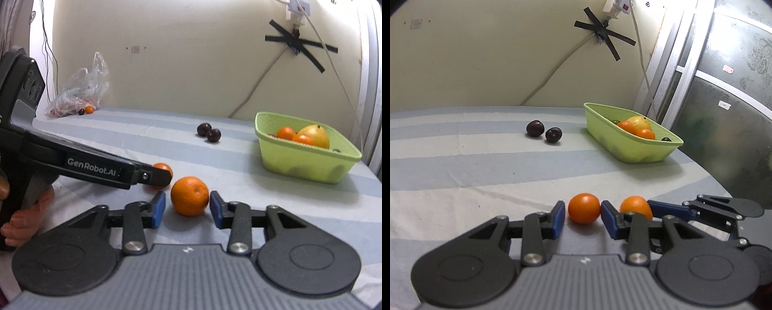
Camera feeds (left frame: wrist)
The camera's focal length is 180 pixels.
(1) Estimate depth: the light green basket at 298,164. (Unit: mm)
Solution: ~192 mm.
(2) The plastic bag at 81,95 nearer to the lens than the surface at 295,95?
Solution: No.
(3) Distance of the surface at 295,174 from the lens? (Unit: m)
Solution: ~0.205 m.
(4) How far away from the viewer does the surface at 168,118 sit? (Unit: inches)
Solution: ~18.3 in.
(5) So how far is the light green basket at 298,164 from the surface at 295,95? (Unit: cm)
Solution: ~33.2 cm.
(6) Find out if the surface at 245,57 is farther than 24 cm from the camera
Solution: Yes.
